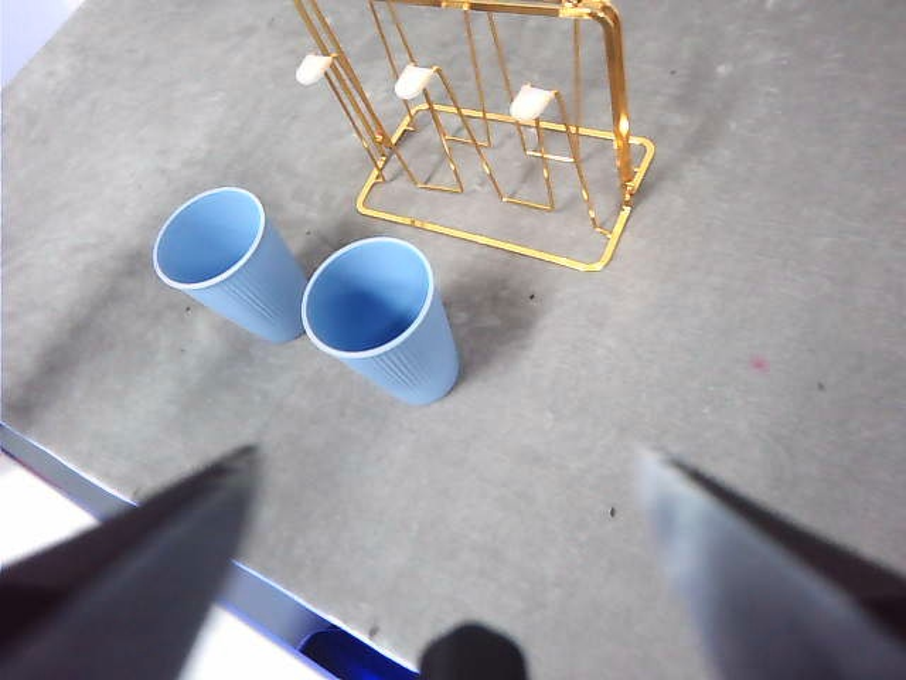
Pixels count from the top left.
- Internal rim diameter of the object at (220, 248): 8 centimetres
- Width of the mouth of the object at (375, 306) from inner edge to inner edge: 8 centimetres
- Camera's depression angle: 59°
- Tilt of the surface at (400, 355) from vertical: 3°
